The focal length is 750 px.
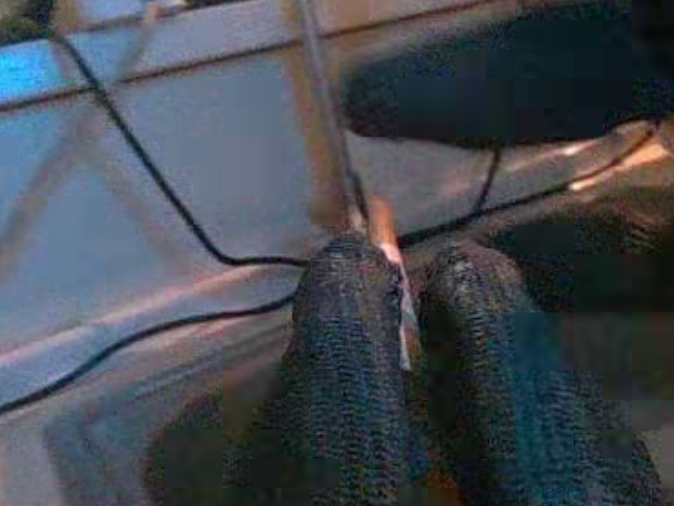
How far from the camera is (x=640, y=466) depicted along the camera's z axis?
0.207 feet

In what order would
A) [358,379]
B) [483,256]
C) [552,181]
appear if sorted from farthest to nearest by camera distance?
[552,181]
[483,256]
[358,379]

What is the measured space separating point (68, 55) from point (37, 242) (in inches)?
5.03

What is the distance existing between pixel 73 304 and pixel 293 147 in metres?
0.203

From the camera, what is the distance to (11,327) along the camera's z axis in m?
0.515

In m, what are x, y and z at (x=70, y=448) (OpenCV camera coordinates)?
(-0.155, 0.113, 0.433)

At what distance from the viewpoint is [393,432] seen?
0.208 feet

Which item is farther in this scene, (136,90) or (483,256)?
(136,90)

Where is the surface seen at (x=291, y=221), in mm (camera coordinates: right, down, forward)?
(-37, -24, 596)

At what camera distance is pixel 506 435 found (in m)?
0.064

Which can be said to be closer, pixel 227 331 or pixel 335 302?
pixel 335 302

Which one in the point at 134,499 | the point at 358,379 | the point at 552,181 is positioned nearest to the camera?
the point at 358,379

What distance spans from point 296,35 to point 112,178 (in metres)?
0.179

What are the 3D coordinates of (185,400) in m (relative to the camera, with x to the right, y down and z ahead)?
(-0.094, 0.092, 0.465)

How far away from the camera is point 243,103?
1.844 feet

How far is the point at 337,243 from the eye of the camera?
96mm

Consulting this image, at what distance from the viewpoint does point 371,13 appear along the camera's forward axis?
599 millimetres

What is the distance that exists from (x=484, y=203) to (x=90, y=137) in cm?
36.2

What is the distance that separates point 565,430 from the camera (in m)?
0.063

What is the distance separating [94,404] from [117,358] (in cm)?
6.3

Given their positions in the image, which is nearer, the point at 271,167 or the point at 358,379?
the point at 358,379

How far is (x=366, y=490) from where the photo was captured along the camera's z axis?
5.9 centimetres

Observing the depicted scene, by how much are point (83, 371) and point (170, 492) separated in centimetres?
15.2
